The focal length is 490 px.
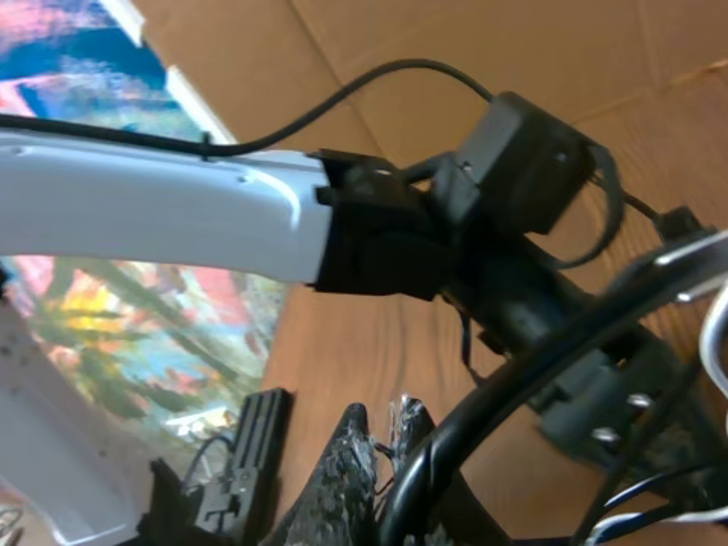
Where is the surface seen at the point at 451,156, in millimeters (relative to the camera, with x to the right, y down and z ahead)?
(52, -69, 291)

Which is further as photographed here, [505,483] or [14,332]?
[505,483]

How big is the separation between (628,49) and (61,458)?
0.741m

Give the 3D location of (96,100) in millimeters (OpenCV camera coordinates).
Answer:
(-422, -272, 779)

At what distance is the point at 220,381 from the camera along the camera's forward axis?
133.4 centimetres

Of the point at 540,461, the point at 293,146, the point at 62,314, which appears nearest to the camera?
the point at 540,461

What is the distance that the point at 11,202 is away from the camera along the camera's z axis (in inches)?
7.72

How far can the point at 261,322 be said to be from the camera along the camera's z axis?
1.141 meters

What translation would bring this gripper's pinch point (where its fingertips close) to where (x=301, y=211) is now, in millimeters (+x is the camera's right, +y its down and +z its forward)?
(-31, -64, 139)

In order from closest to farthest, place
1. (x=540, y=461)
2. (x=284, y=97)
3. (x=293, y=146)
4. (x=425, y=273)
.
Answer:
(x=425, y=273) < (x=540, y=461) < (x=284, y=97) < (x=293, y=146)

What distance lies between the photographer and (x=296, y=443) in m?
0.558

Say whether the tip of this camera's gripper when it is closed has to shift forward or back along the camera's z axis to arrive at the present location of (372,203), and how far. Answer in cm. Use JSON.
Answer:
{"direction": "forward", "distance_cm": 15.3}

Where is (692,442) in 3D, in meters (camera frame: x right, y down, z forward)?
(0.138, 0.071, 0.203)

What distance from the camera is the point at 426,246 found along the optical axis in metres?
0.261

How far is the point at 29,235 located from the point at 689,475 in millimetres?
295

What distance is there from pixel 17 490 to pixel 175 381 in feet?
3.627

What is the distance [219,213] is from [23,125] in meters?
0.085

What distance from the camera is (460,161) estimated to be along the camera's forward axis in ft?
0.927

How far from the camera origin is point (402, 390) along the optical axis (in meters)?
0.533

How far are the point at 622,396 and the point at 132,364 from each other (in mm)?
1332

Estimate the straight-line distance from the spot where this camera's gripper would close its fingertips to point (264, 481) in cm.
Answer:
48.2

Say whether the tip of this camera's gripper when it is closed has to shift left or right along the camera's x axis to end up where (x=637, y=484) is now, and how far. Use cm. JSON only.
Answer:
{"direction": "right", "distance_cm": 11.9}

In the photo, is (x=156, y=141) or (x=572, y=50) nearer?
(x=156, y=141)

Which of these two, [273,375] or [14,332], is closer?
[14,332]

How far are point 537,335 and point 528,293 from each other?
2.5 cm

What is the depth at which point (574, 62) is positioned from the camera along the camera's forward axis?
0.646 m

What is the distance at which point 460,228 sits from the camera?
0.276m
